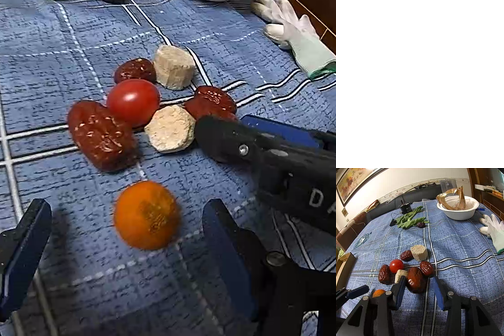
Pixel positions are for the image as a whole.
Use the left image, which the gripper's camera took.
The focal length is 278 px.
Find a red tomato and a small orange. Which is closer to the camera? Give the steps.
Red tomato: at (134, 101), depth ≈ 15.5 cm
Small orange: at (147, 213), depth ≈ 11.3 cm
Compare the depths: 11.3 < 15.5
Closer: small orange
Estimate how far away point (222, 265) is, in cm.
8.9
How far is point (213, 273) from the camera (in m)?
0.123
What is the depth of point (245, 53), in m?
0.254
